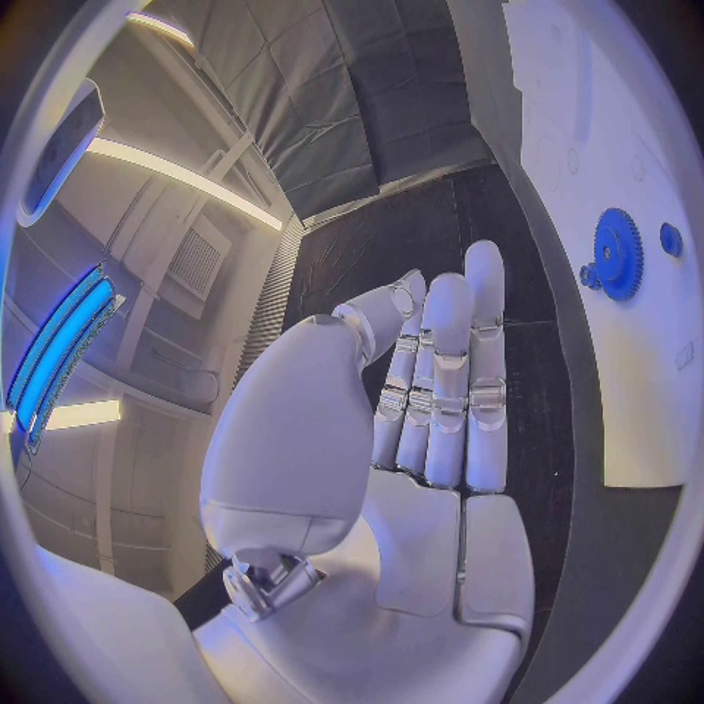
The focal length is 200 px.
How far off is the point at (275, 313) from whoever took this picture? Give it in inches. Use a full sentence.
Looking through the camera, the point at (275, 313) is about 49.5 in away.
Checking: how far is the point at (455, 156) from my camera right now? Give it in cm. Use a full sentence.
Along the camera's viewing axis, the point at (455, 156) is 87.9 cm out.
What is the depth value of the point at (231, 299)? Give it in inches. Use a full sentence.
The distance between the lens and the point at (231, 299) is 64.3 in.
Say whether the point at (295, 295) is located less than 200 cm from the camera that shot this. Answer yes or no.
Yes.
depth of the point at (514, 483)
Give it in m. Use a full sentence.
Looking through the camera, the point at (514, 483) is about 0.461 m away.
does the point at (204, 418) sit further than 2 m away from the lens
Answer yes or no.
No.
